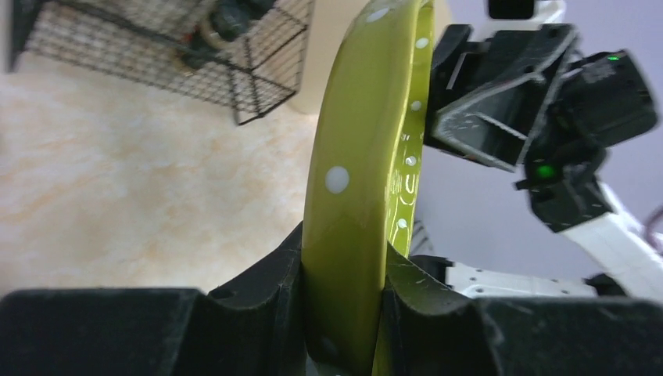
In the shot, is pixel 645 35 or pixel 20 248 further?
pixel 645 35

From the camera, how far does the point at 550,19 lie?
0.256 m

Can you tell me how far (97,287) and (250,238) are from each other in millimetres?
180

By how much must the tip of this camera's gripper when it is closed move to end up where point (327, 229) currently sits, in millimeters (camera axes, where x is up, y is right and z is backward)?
(9, -2, 61)

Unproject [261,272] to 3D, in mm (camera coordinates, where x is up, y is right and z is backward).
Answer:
(-22, -20, -90)

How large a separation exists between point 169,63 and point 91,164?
0.546ft

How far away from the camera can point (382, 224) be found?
0.085 metres

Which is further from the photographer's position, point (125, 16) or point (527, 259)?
point (527, 259)

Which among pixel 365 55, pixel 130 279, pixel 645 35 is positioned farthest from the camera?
pixel 645 35

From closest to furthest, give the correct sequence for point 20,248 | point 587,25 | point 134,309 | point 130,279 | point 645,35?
point 134,309 < point 20,248 < point 130,279 < point 645,35 < point 587,25

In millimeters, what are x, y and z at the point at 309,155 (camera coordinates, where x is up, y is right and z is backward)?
(57, -48, -599)

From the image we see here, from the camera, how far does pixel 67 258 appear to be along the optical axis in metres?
0.293

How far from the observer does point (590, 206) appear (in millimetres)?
324

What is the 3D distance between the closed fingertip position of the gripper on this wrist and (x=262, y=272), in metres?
0.063

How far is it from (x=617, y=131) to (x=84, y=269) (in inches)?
18.80

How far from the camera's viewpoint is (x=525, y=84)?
0.740 feet

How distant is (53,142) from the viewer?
1.020 ft

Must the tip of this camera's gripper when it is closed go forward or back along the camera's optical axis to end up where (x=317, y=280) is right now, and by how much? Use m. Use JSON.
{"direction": "back", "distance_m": 0.060}

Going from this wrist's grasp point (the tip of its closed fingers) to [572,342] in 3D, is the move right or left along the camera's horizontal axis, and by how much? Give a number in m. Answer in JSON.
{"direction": "right", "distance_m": 0.021}

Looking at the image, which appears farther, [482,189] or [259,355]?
[482,189]

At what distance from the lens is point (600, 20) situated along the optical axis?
57.2 cm

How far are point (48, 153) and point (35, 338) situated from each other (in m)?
0.365

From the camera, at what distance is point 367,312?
86 mm

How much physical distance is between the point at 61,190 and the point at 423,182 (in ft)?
2.310

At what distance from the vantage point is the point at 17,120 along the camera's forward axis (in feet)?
0.971

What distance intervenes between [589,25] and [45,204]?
2.657 feet

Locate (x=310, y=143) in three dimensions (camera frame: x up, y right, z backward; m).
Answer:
(0.080, -0.047, -0.613)
